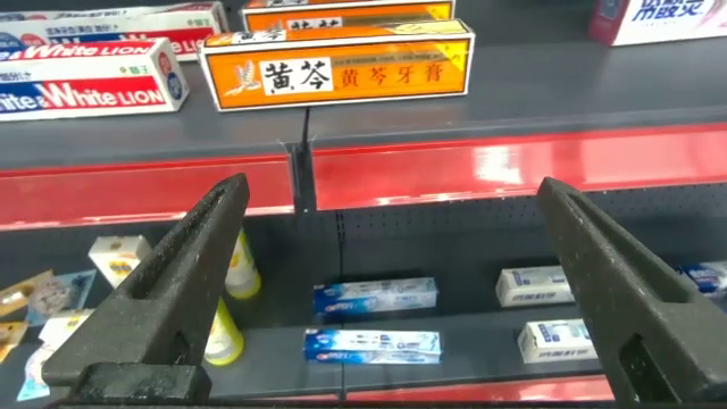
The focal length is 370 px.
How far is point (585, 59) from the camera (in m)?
0.326
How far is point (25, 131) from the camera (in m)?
0.267
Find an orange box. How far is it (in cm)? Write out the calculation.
Position in the image: (276, 68)
Edges: (204, 73), (472, 56)
Apparent span = √((472 − 204)² + (73 − 56)²) = 269 px
True span ≈ 18.8 cm
Depth = focal length × true span / apparent span = 370 × 18.8 / 269 = 25.9 cm
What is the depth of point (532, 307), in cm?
62.9
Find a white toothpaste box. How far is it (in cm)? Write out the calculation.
Position in the image: (553, 341)
Edges: (555, 321), (558, 361)
Apparent span = √((558 − 555)² + (361 − 321)²) = 40 px
True span ≈ 5.7 cm
Depth = focal length × true span / apparent span = 370 × 5.7 / 40 = 52.7 cm
